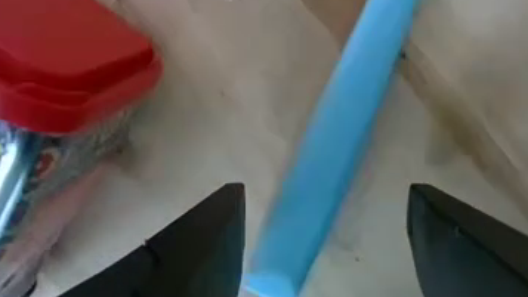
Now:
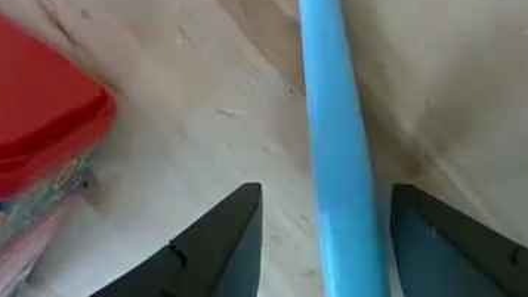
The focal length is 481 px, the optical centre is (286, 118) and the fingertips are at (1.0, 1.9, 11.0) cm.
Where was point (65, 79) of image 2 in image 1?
[113, 29]
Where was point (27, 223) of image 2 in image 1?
[72, 175]
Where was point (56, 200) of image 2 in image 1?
[98, 156]
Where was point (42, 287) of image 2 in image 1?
[64, 259]
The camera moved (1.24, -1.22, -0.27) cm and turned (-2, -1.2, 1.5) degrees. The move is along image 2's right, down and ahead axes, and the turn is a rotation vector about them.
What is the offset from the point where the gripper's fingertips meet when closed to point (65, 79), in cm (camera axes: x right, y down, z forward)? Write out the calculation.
Match in image 1: (113, 29)
Lens distortion: small
Without the rotation = (113, 29) rotated by (2, 1.2, -1.5) degrees = (121, 17)
Shift in y = 17 - 79 = -62 px
Pixels from centre = 17 - 118 = -101 px
Depth = (focal length × move down - pixels from centre × move ahead) / shift = (481 × (-1.22) - (-101) × (-0.27)) / (-62) = (-586.82 - 27.27) / (-62) = -614.09 / (-62) = 9.9 cm
Right of the camera = (x - centre x) × depth / focal length = (65 - 286) × 9.9 / 481 = -4.5 cm
Down from the camera = (y - centre y) × depth / focal length = (79 - 118) × 9.9 / 481 = -0.8 cm
From the fingertips = (right, down, depth) - fingertips = (-4.5, -0.8, 9.9) - (1.0, 1.9, 11.0) = (-5.5, -2.7, -1.1) cm
Would the fingertips close on that exact spot? no
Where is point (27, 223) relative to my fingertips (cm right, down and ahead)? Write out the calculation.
Match in image 1: (72, 175)
Lens distortion: small
Without the rotation = (72, 175) rotated by (2, 1.2, -1.5) degrees = (86, 163)
Shift in y = 163 - 223 = -60 px
Pixels from centre = 163 - 118 = 45 px
Depth = (focal length × move down - pixels from centre × move ahead) / shift = (481 × (-1.22) - 45 × (-0.27)) / (-60) = (-586.82 - (-12.15)) / (-60) = -574.67 / (-60) = 9.6 cm
Right of the camera = (x - centre x) × depth / focal length = (27 - 286) × 9.6 / 481 = -5.2 cm
Down from the camera = (y - centre y) × depth / focal length = (223 - 118) × 9.6 / 481 = 2.1 cm
From the fingertips = (right, down, depth) - fingertips = (-5.2, 2.1, 9.6) - (1.0, 1.9, 11.0) = (-6.2, 0.2, -1.4) cm
Would the fingertips close on that exact spot? no
